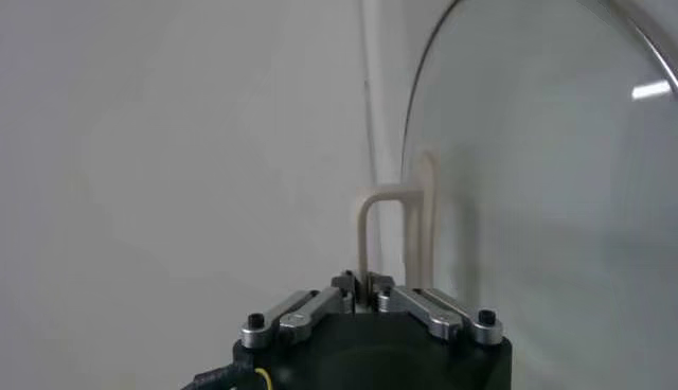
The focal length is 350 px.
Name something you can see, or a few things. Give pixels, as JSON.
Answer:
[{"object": "white bar handle", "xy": [362, 235]}, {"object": "glass", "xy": [551, 191]}]

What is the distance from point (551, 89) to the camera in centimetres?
13.6

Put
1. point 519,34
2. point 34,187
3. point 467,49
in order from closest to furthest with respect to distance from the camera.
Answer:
1. point 519,34
2. point 467,49
3. point 34,187

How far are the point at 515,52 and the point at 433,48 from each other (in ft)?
0.36

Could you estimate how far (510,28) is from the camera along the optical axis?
0.16m

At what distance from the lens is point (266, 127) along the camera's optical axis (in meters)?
0.53

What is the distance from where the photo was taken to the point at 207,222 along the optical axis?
530 millimetres

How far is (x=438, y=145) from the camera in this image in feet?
0.89

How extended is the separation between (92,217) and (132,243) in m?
0.07

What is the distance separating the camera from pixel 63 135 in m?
0.51

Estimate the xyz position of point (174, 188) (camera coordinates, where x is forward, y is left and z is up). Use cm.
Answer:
(52.3, 25.4, 1.5)

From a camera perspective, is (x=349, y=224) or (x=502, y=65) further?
(x=349, y=224)

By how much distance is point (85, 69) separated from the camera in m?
0.50

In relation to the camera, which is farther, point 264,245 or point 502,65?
point 264,245

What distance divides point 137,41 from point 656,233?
0.61m

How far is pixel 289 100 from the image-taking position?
529mm

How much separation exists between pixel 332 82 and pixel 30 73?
435 millimetres

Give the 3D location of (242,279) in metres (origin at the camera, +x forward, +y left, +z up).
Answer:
(0.539, 0.156, -0.125)
